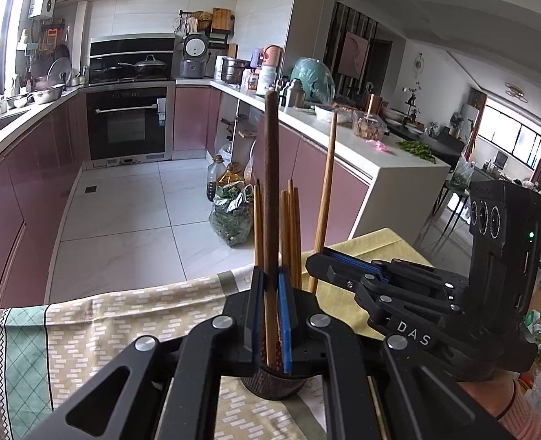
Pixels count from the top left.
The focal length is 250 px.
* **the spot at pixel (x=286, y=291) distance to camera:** 10.0 centimetres.
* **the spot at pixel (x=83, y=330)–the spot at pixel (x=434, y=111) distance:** 626.0 centimetres.
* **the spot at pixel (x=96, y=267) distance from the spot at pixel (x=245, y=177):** 114.5 centimetres.
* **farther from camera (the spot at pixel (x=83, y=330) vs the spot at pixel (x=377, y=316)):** The spot at pixel (x=83, y=330).
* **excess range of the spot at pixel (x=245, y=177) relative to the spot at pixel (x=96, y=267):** 59.2 centimetres.
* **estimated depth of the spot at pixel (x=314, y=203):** 101.2 centimetres.
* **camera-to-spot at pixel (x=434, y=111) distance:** 437.3 centimetres.
